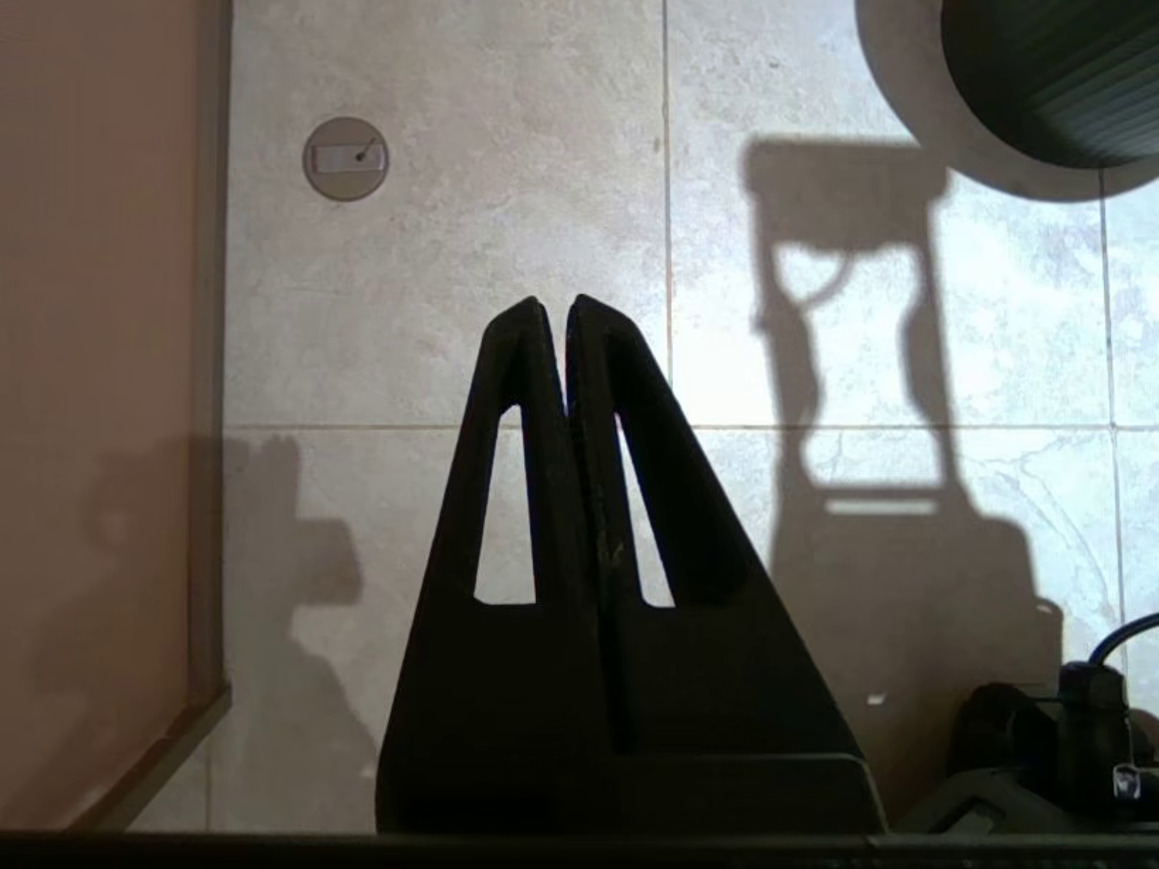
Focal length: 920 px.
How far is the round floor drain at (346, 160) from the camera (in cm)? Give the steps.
Physical size ~ 5.9 cm
Opposite edges: (346, 117), (346, 201)
Size in the image = 201 - 117 = 84 px
Depth = focal length * physical size / size in the image = 920 * 5.9 / 84 = 64.6 cm
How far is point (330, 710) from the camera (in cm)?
60.8
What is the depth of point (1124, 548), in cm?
60.9
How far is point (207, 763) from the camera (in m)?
0.607
